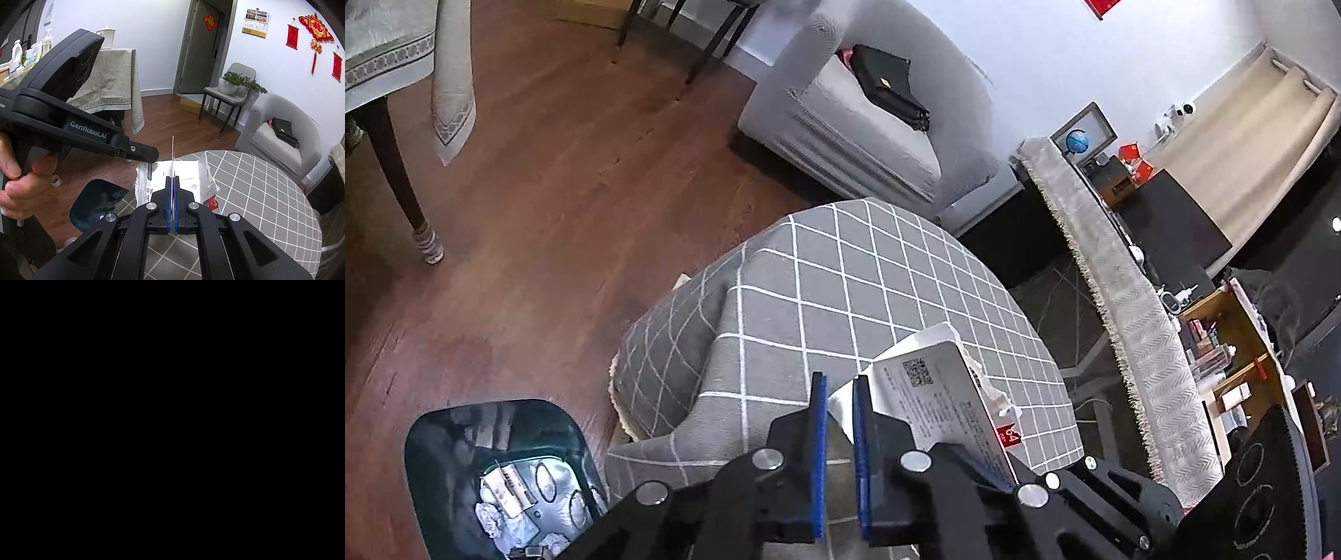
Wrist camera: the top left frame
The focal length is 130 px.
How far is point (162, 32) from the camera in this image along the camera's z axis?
4.724ft

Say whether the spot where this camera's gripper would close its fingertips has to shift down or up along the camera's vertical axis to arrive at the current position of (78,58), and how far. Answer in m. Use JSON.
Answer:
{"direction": "up", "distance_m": 0.103}

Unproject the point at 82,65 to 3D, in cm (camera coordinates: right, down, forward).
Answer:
(-8.2, -7.3, 8.3)

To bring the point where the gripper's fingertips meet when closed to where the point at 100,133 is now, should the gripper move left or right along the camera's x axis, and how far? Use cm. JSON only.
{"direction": "left", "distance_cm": 4.6}

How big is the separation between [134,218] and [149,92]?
220.5cm

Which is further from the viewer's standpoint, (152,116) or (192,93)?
(192,93)

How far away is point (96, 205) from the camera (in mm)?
419

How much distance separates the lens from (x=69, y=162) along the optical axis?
2.583 ft

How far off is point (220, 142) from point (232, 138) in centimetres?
21.7

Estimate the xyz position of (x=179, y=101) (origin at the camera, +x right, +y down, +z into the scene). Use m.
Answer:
(0.112, -0.727, 2.079)

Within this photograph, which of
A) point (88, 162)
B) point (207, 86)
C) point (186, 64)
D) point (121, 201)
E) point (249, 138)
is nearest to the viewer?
point (121, 201)

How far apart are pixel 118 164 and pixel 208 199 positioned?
2.856ft

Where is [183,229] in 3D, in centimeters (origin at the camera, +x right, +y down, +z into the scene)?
(0.7, 5.0, 6.8)

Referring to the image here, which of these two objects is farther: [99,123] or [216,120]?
[216,120]

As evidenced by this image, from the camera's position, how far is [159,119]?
1469 millimetres

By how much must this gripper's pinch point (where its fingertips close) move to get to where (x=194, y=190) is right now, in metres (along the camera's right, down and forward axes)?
(0.022, 0.011, 0.006)

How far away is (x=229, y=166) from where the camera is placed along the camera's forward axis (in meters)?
0.266

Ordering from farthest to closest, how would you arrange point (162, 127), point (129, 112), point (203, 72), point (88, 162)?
1. point (203, 72)
2. point (129, 112)
3. point (162, 127)
4. point (88, 162)

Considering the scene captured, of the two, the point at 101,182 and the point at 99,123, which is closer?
the point at 99,123

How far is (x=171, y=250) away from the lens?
5.05 inches

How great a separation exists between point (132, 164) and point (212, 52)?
2.593 m

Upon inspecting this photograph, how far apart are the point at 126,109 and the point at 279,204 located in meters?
0.659

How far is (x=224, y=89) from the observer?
121.2cm

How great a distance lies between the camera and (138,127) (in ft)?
2.189

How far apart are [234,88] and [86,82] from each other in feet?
4.297

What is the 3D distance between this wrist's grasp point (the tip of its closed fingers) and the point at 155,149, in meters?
0.043

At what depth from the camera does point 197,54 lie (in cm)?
201.5
